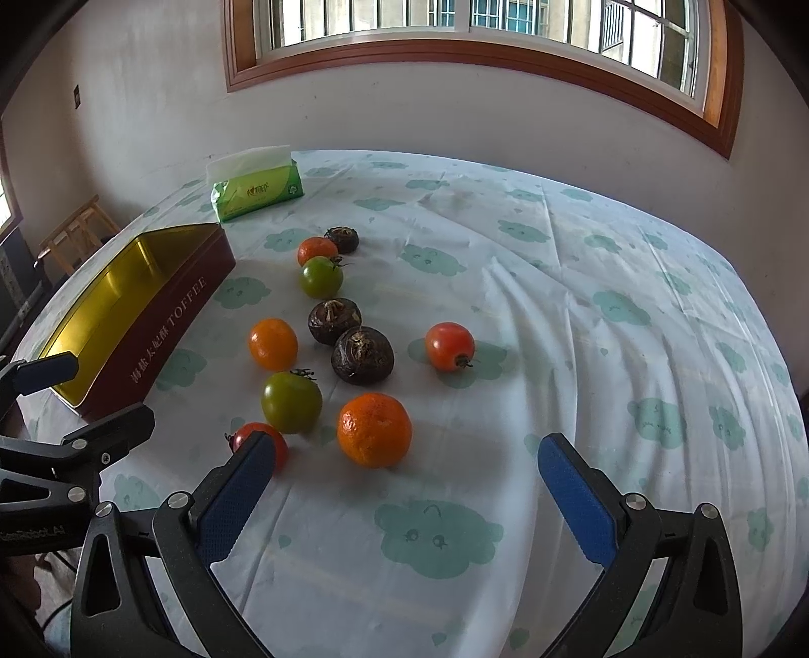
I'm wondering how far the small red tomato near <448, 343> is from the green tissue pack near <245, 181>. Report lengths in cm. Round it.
around 37 cm

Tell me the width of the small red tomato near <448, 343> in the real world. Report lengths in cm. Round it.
around 3 cm

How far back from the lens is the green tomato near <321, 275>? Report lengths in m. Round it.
around 0.24 m

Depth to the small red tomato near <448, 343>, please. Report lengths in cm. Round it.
around 19 cm

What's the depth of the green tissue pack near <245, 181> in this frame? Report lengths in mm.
around 353 mm

